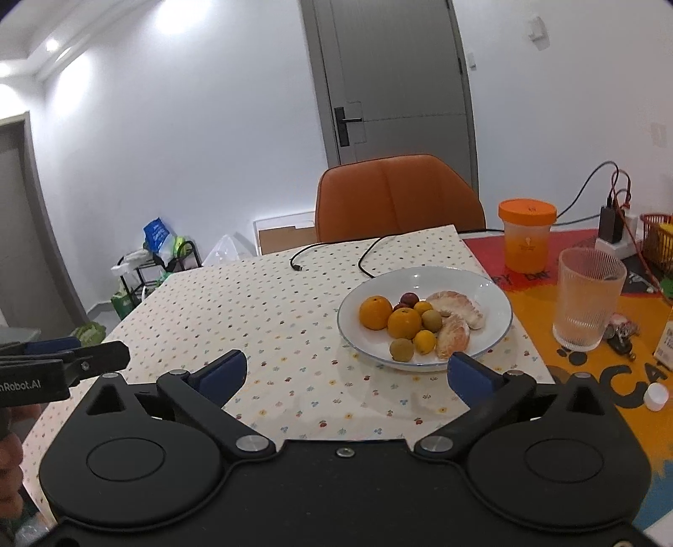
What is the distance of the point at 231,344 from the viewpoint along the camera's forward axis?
1.338ft

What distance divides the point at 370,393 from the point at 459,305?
157 millimetres

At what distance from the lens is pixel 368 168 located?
2.650 ft

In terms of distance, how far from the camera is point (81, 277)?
207.2 centimetres

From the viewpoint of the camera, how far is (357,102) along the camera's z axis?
154.7cm

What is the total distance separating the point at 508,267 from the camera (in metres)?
0.482

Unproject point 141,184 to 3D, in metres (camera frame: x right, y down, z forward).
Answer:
(-1.409, -0.649, 1.769)

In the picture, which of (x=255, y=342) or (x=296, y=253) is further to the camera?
(x=296, y=253)

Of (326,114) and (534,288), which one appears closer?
(534,288)

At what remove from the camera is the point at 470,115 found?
1539 mm

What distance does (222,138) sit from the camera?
165.6 centimetres

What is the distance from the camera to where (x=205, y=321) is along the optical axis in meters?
0.475

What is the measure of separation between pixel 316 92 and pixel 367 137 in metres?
0.392

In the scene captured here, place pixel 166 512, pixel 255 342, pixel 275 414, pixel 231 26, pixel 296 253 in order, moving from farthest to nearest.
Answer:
pixel 231 26, pixel 296 253, pixel 255 342, pixel 275 414, pixel 166 512

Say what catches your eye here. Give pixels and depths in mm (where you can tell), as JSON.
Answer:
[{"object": "dark red fruit", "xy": [409, 299], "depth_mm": 394}, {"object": "white plate", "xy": [492, 295], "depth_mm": 358}, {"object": "orange-lidded jar", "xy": [528, 236], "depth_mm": 423}, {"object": "ribbed glass", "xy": [587, 299]}, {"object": "orange chair", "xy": [400, 198], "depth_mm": 823}, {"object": "black cable", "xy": [324, 243]}]

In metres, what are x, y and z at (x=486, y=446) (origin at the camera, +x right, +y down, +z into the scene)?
(0.029, 0.034, 0.053)

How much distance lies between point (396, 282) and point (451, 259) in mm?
161

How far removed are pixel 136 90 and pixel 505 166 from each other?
7.563 ft
